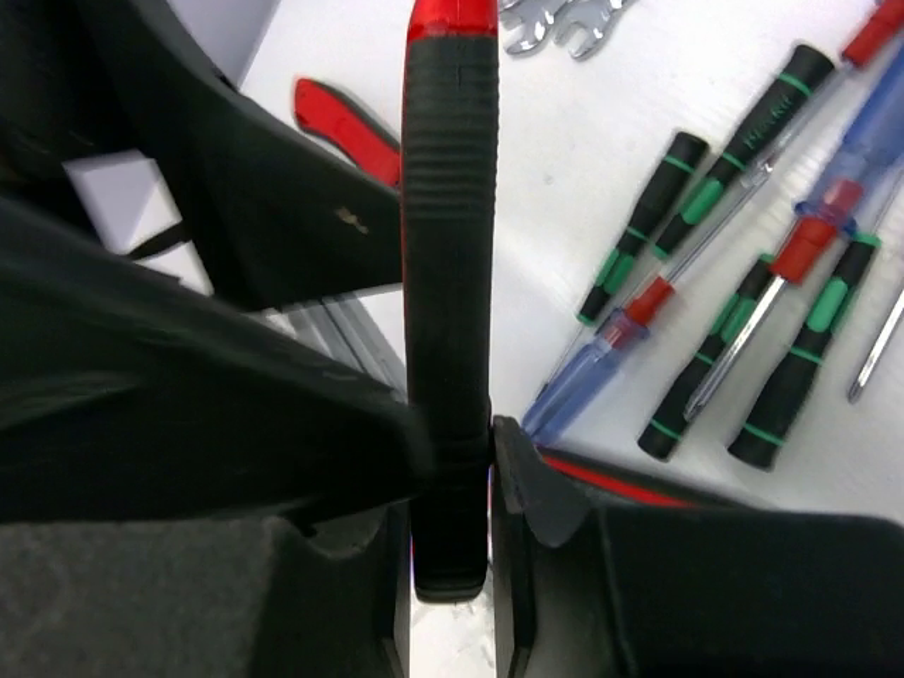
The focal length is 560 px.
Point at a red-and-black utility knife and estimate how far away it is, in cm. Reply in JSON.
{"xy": [449, 102], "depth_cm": 8.9}
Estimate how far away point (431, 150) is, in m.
0.091
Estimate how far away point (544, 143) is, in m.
0.307
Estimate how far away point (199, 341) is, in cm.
6.3
